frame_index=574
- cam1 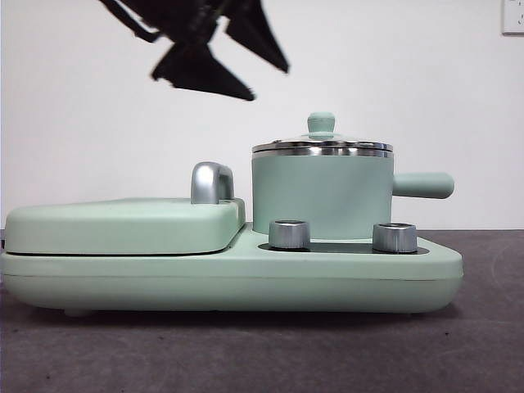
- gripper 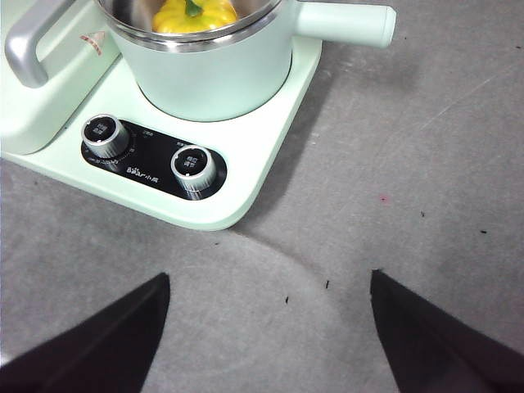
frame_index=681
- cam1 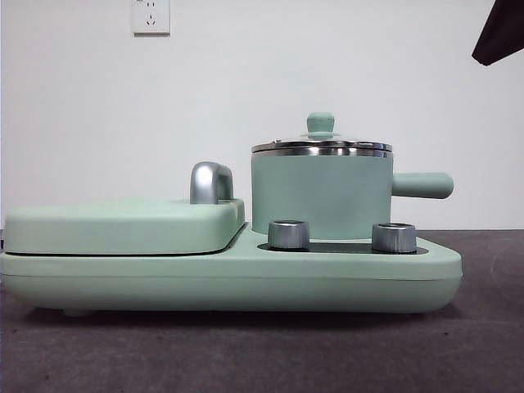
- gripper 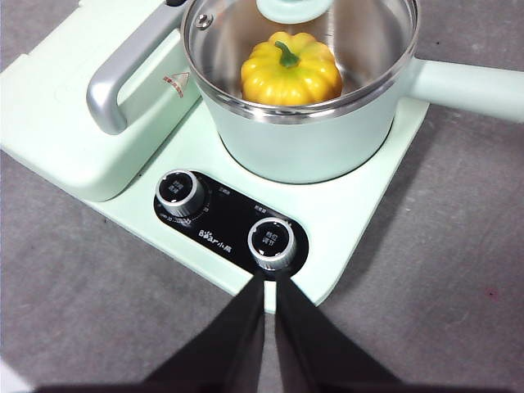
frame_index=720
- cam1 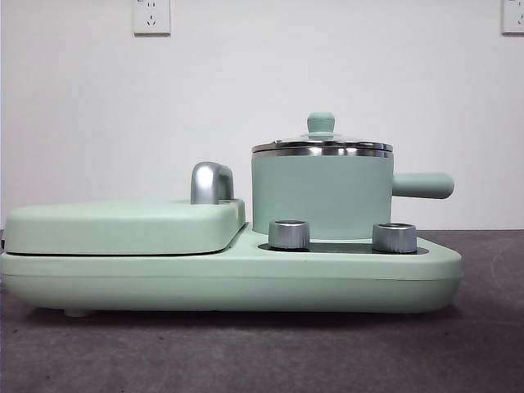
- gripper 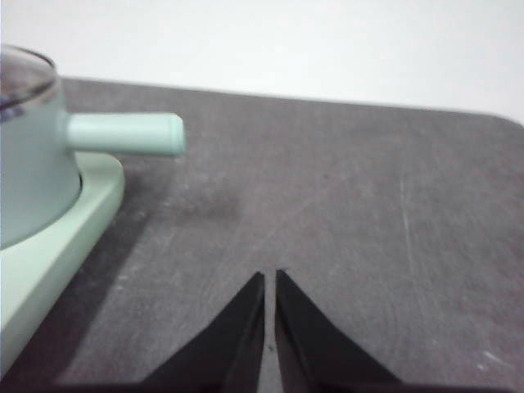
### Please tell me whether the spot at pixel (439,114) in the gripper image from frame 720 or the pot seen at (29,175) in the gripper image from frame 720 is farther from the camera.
the spot at pixel (439,114) in the gripper image from frame 720

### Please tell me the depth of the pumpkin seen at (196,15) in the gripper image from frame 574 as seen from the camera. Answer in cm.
about 32.0 centimeters

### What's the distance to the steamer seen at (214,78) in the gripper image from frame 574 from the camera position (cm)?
about 28.8 centimeters

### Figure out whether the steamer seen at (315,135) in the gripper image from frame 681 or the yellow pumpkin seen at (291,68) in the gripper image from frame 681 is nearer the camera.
the steamer

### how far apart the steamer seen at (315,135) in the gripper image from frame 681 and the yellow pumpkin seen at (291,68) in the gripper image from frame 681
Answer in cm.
about 7.4 centimeters

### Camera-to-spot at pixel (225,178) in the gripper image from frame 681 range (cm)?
about 30.4 centimeters

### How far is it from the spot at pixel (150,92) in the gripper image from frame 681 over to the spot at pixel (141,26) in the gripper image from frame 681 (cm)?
about 5.0 centimeters

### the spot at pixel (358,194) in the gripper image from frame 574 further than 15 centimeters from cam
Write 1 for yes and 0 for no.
1

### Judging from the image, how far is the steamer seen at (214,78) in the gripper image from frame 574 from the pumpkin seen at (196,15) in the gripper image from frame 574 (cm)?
about 7.4 centimeters

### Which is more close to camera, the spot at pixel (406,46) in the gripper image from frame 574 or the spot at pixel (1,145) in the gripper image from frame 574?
the spot at pixel (1,145) in the gripper image from frame 574

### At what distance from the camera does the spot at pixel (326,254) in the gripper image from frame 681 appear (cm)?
about 26.6 centimeters

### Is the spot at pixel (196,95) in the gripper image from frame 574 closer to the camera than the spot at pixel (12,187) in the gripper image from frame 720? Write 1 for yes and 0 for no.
0

